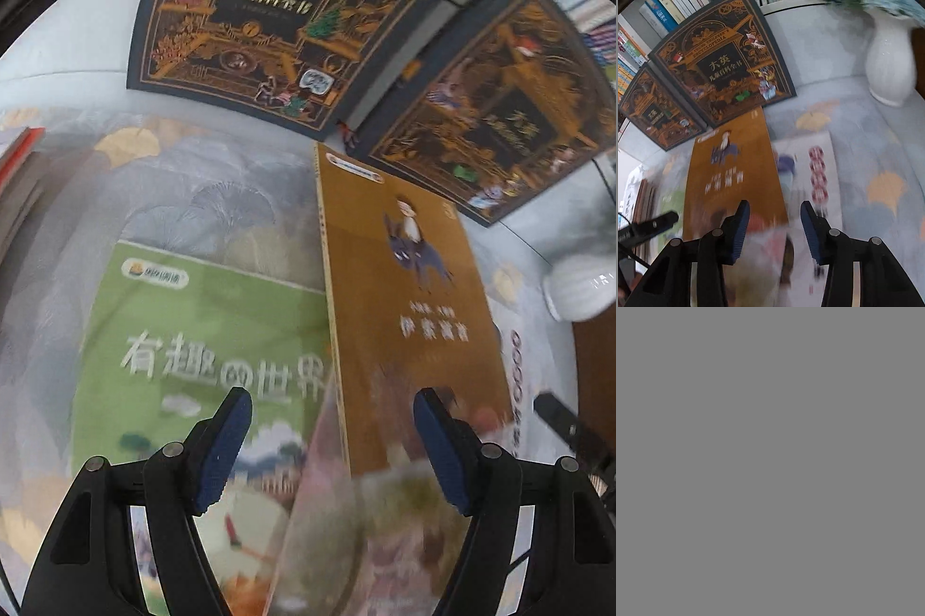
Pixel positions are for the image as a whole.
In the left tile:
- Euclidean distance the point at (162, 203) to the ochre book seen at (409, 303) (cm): 16.7
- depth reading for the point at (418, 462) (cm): 14.6
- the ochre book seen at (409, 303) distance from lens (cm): 17.9
